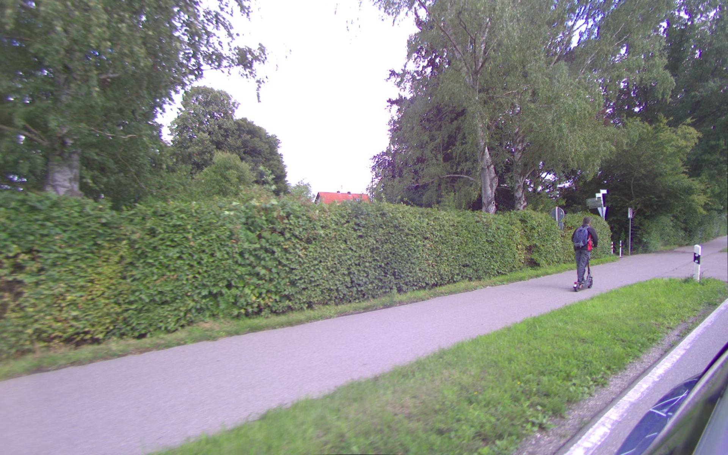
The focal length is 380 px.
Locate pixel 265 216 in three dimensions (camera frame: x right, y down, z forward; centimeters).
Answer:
(-192, -14, 777)

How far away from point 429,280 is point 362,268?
2433 millimetres

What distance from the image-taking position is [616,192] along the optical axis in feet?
83.2

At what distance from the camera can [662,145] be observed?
853 inches

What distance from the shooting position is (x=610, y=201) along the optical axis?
25.1 metres

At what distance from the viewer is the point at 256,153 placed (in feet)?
179

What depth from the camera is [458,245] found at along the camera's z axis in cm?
1136

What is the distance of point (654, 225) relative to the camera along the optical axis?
24.8 meters

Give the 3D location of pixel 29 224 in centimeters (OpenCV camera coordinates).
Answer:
(-452, 2, 517)

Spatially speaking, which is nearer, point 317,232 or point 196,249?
point 196,249

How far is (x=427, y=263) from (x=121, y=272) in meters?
7.07

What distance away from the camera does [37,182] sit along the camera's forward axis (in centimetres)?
730

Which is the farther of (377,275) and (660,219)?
(660,219)

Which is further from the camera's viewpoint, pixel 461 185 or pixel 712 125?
pixel 712 125

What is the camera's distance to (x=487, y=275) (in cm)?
1247

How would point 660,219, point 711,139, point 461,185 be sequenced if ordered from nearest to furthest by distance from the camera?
point 461,185 < point 660,219 < point 711,139

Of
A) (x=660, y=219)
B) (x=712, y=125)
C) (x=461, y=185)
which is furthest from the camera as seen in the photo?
(x=712, y=125)

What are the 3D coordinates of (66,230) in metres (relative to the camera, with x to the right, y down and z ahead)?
(-4.31, 0.11, 5.54)

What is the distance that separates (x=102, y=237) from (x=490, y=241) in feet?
36.0

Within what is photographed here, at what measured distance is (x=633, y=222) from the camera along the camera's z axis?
25.1m

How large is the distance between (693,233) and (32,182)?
45.7 m

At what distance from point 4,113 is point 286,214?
15.9 ft

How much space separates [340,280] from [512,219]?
8.35 metres
